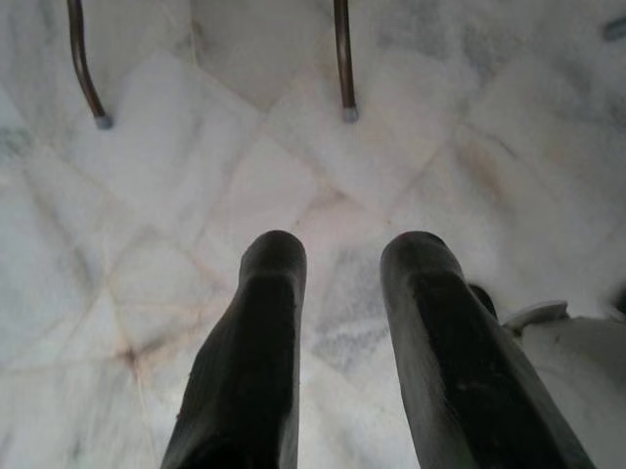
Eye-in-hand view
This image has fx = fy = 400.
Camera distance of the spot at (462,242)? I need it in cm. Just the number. 62.1
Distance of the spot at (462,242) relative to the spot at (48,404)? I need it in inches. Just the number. 30.7
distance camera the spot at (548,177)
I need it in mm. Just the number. 602
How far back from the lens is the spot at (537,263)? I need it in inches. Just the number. 23.7
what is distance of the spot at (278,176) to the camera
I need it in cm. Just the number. 67.8
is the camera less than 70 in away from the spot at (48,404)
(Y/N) Y.
